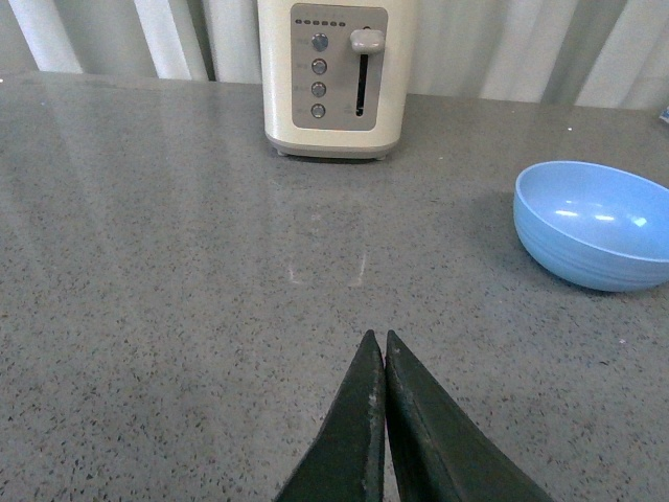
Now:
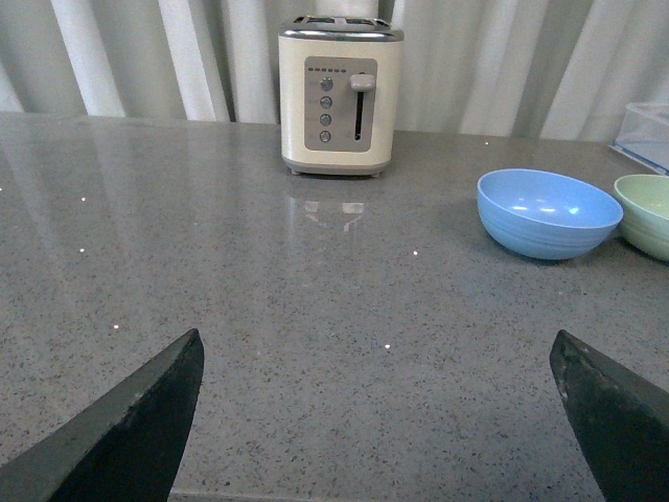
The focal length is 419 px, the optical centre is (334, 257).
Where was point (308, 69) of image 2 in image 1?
[296, 21]
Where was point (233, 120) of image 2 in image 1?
[212, 79]
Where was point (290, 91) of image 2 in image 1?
[272, 51]
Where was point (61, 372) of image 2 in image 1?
out of view
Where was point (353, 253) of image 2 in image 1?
[352, 276]
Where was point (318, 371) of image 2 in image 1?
hidden
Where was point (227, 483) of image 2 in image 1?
out of view
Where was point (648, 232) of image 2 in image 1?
out of view
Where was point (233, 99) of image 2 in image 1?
[211, 54]
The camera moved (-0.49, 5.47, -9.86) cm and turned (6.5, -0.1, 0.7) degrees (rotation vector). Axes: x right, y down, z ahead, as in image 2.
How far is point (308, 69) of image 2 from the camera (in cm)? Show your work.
Match in image 1: (296, 21)
Lens distortion: small
Without the rotation = (296, 21) rotated by (-6.5, 0.1, -0.7) degrees = (296, 81)
Parallax in x = 296 − 308 = -12 px
Pixels from centre = 296 − 334 = -38 px
Depth = (focal length × move right − pixels from centre × move ahead) ÷ parallax = (419 × (-0.49) − (-38) × (-9.86)) ÷ (-12) = (-205.31 − 374.68) ÷ (-12) = -579.99 ÷ (-12) = 48.3 cm
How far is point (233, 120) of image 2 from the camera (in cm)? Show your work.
Match in image 1: (212, 79)
Lens distortion: small
Without the rotation = (212, 79) rotated by (-6.5, 0.1, -0.7) degrees = (216, 134)
Parallax in x = 216 − 233 = -17 px
Pixels from centre = 216 − 334 = -118 px
Depth = (focal length × move right − pixels from centre × move ahead) ÷ parallax = (419 × (-0.49) − (-118) × (-9.86)) ÷ (-17) = (-205.31 − 1163.48) ÷ (-17) = -1368.79 ÷ (-17) = 80.5 cm
